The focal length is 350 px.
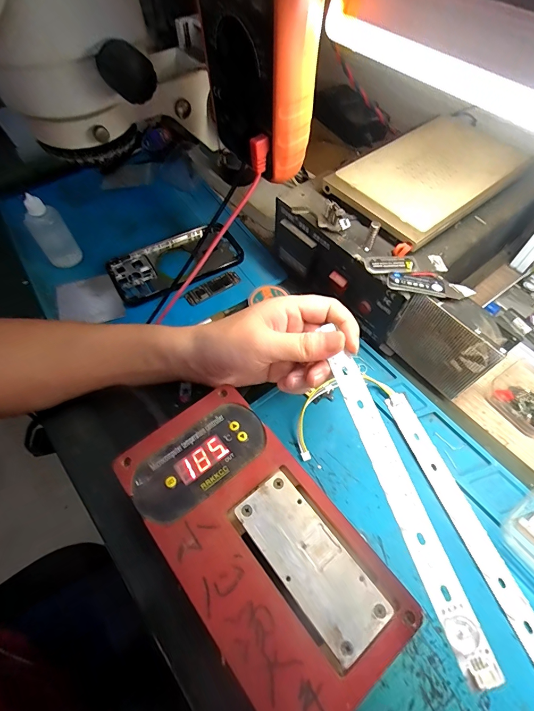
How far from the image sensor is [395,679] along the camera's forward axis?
0.228 m

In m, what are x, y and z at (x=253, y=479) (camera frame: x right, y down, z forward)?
(-0.009, 0.083, 0.238)

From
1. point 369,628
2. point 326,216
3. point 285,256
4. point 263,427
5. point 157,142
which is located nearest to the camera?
point 369,628

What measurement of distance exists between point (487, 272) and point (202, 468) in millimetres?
381

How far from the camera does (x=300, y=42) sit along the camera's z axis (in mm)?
200

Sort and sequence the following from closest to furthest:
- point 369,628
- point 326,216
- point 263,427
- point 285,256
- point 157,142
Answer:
point 369,628, point 263,427, point 326,216, point 285,256, point 157,142

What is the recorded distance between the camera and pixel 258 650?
0.631 feet

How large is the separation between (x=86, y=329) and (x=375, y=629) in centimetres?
28.6

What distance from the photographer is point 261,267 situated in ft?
1.370

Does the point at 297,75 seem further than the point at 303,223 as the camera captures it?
No

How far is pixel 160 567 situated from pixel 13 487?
3.027 ft

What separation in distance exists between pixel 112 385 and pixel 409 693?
303 millimetres

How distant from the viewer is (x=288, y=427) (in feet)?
1.039

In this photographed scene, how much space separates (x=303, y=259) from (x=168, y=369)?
0.576ft

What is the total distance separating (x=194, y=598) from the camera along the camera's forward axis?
0.667 ft

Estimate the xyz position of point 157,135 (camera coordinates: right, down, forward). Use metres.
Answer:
(-0.158, -0.317, 0.509)

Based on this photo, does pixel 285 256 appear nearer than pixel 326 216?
No

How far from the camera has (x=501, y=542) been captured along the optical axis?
0.265 metres

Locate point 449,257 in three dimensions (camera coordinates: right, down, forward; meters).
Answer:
(0.159, -0.085, 0.307)

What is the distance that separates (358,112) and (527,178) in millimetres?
243

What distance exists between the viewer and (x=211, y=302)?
15.48 inches

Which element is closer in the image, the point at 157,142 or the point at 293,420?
the point at 293,420

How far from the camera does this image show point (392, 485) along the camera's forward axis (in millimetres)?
219
